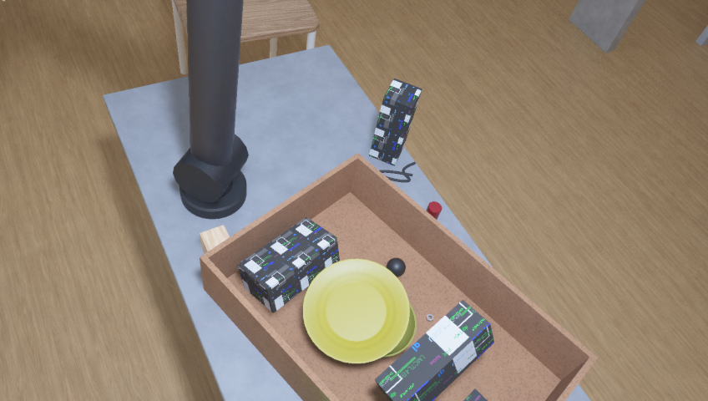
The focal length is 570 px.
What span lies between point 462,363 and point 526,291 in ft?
3.52

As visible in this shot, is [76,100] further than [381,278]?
Yes

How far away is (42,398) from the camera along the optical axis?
4.980 feet

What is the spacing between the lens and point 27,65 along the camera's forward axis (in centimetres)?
223.2

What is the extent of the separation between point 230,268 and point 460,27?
83.45 inches

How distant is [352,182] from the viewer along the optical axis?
1259 mm

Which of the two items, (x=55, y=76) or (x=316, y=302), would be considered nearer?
(x=316, y=302)

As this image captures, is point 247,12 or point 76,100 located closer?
point 247,12

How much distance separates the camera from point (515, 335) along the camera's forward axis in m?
1.12

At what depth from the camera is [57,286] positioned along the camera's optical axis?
170.8 centimetres

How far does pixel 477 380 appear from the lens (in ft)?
3.49

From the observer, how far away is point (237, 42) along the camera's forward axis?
2.907ft

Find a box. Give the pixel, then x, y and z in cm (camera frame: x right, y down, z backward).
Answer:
(437, 357), at (13.6, 25.4, -92.4)

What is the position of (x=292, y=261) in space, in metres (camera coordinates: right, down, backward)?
(-0.114, 0.114, -1.059)

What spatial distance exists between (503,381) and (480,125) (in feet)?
4.95

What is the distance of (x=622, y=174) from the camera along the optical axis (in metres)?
2.35

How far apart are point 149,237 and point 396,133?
0.99m

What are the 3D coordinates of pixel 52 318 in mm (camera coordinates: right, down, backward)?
(-874, 342, -1649)
